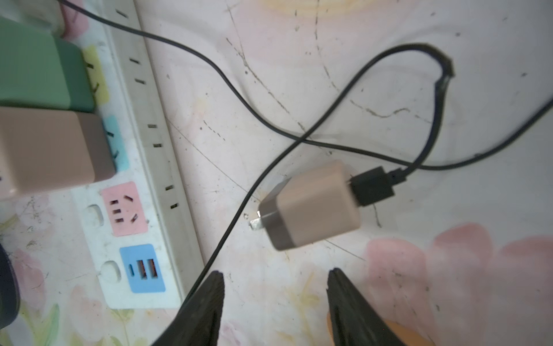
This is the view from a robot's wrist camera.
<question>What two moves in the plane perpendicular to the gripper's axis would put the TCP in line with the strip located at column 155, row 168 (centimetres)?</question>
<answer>Left: 8.1 centimetres, then up: 3.1 centimetres.</answer>
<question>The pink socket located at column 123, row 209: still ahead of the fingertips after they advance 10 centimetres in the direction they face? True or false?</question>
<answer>False.</answer>
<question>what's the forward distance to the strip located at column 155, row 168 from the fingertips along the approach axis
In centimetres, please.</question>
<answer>5.4 centimetres.</answer>
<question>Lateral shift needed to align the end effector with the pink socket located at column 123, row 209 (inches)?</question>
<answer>Left: 4.1 inches.</answer>
